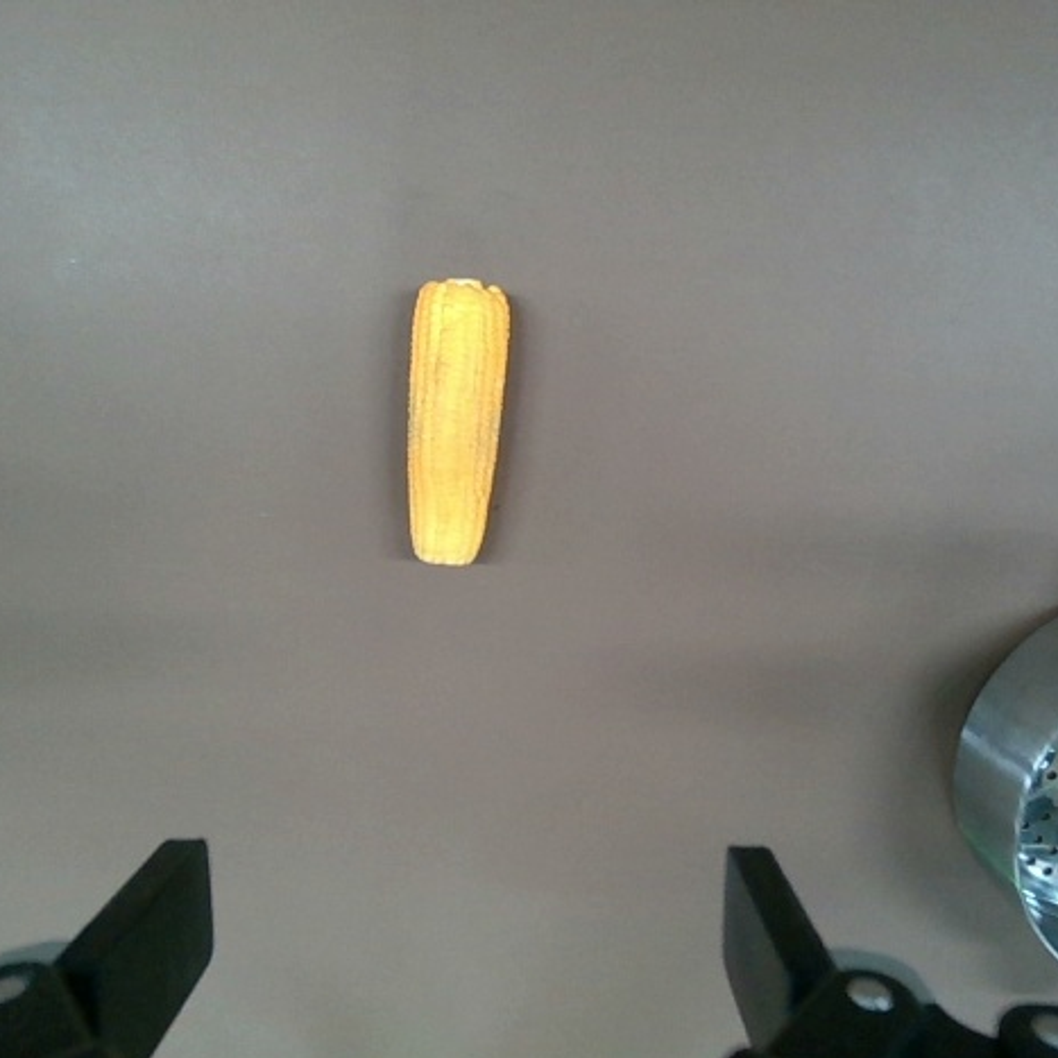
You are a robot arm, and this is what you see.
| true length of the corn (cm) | 15 |
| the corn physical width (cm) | 5 |
